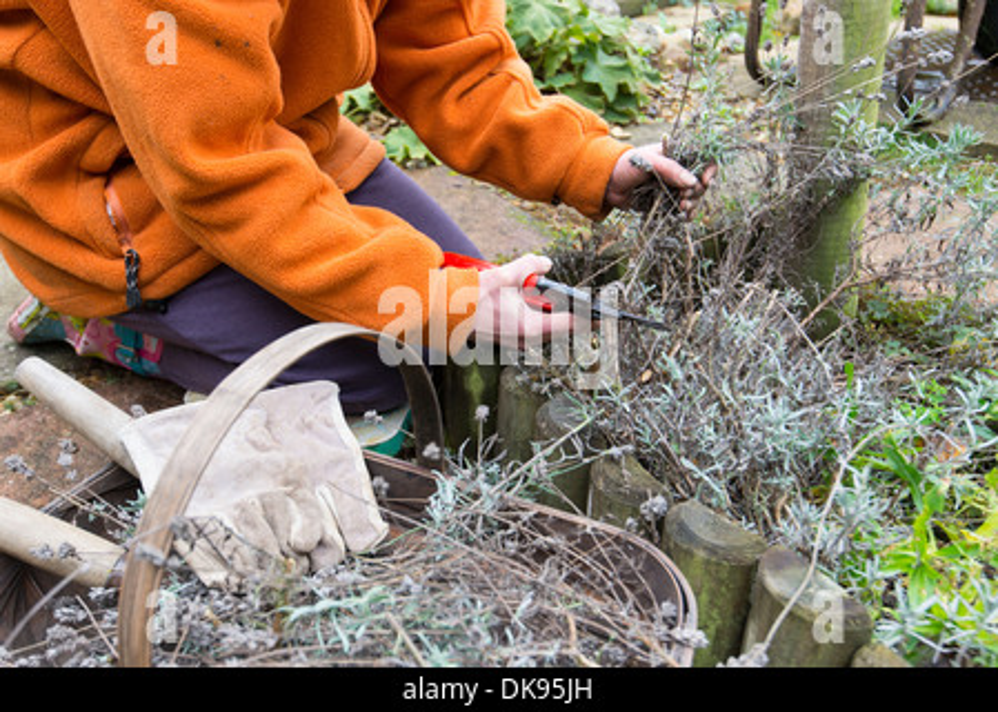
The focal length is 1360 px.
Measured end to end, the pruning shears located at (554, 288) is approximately 21.2 cm.
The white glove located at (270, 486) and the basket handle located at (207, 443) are 24.7 cm apart.
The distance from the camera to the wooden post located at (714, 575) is 109.2 cm.
